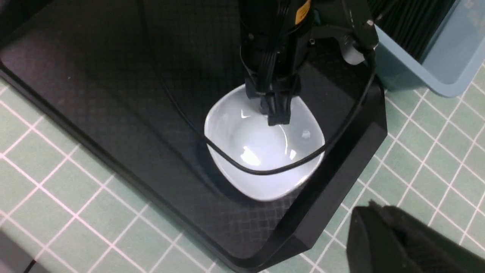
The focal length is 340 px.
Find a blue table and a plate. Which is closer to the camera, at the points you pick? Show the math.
Blue table: pixel (416, 151), depth ≈ 45.5 cm
Plate: pixel (261, 151), depth ≈ 39.7 cm
Comparison: 39.7 < 45.5
Closer to the camera: plate
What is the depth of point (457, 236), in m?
0.44
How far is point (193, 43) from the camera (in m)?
0.41
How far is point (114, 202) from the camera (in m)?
0.36
